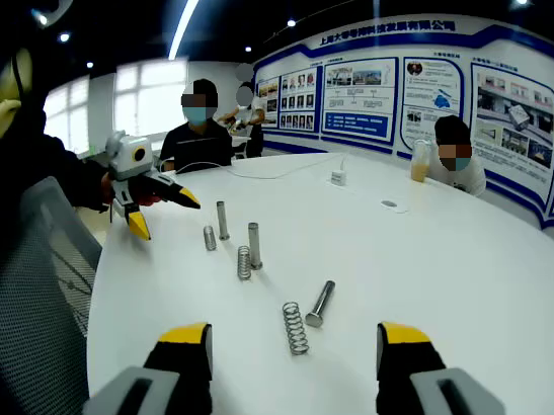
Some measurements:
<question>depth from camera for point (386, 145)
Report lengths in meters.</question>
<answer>Depth: 2.12m.</answer>
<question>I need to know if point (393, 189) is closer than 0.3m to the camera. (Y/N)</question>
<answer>N</answer>
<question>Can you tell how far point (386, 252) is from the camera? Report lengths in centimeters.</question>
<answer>The camera is 28cm from point (386, 252).</answer>
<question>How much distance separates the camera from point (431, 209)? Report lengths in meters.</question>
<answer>Looks like 0.45m.</answer>
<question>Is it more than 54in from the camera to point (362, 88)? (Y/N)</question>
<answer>Y</answer>
